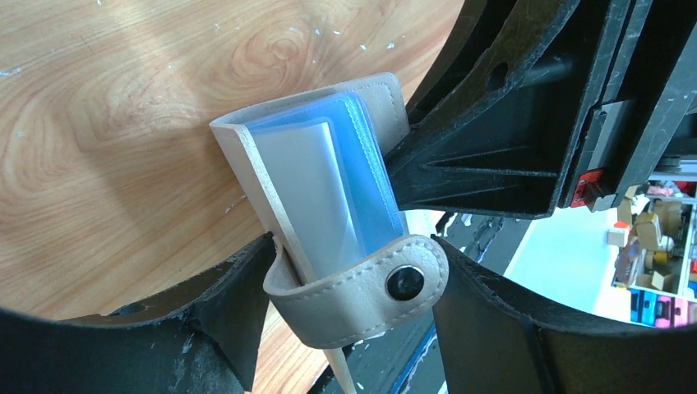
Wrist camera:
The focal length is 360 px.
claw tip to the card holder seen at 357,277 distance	6 cm
